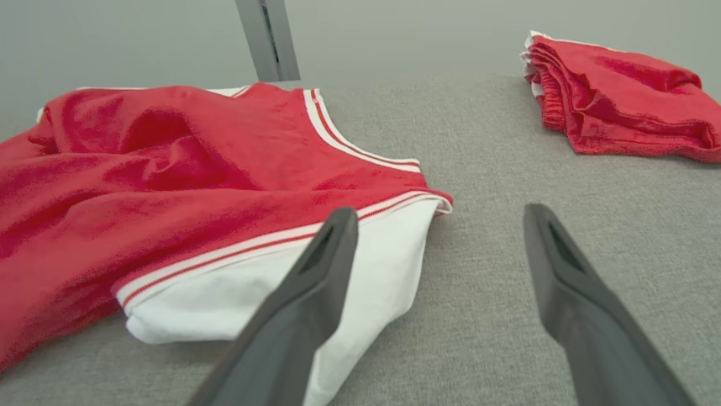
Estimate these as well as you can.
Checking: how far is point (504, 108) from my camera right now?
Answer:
0.357 meters
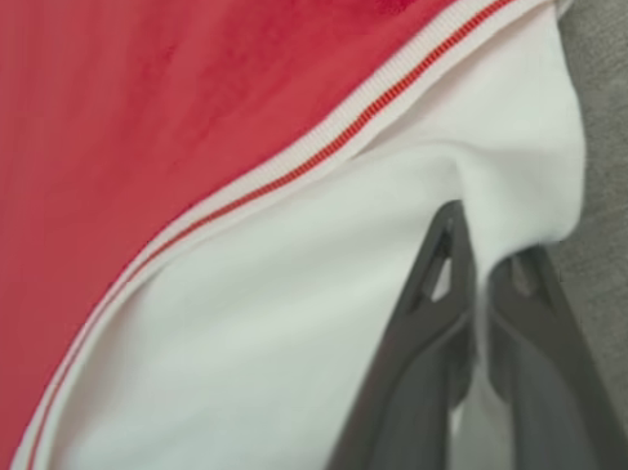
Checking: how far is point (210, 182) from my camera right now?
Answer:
0.168 meters
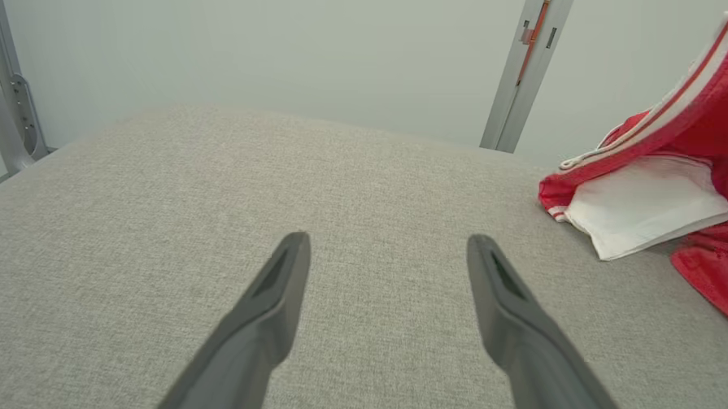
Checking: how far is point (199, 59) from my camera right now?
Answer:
0.801 meters
